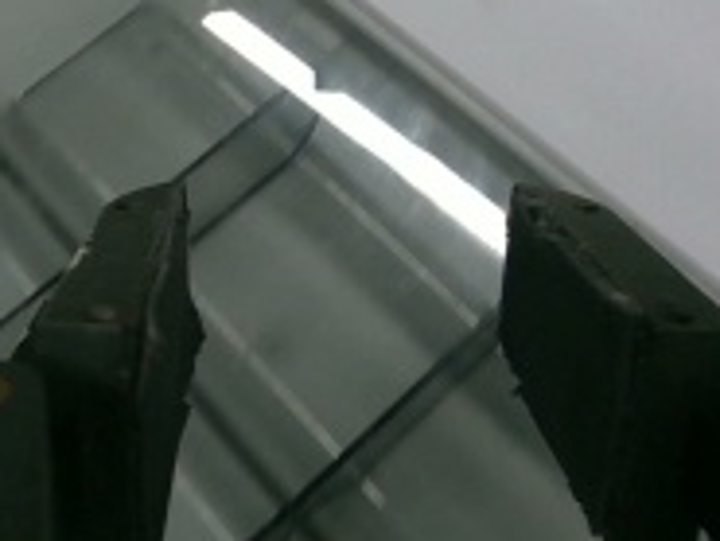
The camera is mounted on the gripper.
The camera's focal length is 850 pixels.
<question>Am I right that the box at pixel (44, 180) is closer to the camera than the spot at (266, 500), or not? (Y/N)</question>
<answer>N.</answer>
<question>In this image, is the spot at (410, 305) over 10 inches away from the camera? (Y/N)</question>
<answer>N.</answer>
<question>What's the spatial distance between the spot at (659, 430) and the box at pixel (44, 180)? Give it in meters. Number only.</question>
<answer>0.151</answer>
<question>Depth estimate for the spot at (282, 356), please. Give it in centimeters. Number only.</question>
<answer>17.1</answer>
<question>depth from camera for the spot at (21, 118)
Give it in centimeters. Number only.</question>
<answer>19.3</answer>
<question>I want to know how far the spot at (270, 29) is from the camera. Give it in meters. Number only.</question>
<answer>0.198</answer>
